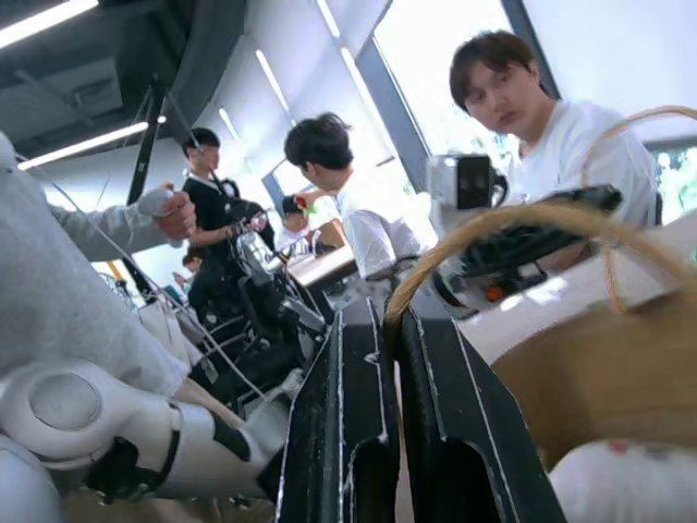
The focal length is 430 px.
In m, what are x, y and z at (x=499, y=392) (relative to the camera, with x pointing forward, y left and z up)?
(0.066, -0.024, -0.020)

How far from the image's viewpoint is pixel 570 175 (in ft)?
2.91

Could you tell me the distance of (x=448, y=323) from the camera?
78mm

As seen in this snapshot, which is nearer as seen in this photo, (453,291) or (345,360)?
(345,360)

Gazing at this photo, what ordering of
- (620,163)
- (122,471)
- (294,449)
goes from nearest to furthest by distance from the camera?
(294,449)
(122,471)
(620,163)

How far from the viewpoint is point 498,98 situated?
905 mm

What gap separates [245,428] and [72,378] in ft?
0.46

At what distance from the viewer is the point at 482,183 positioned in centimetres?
33.2

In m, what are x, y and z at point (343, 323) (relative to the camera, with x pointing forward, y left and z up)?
(0.079, 0.000, -0.011)

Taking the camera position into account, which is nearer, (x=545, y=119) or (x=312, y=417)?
(x=312, y=417)

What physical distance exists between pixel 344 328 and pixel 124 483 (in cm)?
27.8

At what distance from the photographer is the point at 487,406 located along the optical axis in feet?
0.21

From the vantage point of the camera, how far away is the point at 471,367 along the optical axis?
0.07m

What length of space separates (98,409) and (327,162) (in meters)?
1.12

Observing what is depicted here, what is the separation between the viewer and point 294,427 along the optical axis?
0.07 meters

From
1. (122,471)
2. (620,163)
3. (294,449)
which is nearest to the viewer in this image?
(294,449)

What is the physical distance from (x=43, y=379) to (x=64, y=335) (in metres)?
0.23

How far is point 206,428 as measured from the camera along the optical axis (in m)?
0.32

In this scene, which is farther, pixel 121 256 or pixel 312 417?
pixel 121 256

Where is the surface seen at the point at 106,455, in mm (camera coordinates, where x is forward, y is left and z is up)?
(274, 151, -125)

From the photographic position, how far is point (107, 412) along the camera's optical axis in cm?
27.0

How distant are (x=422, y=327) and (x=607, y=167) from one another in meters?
0.97

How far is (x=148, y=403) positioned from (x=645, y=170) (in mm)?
972
